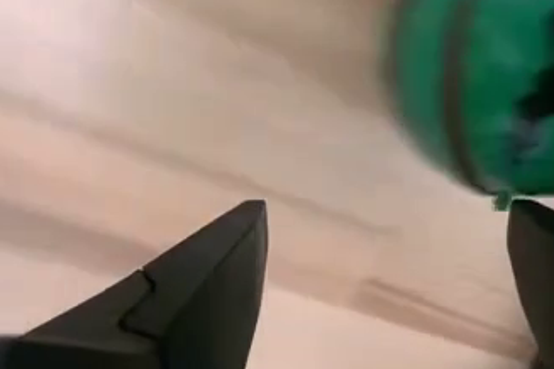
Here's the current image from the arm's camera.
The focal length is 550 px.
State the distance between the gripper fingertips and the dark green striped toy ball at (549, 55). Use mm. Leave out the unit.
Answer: 42
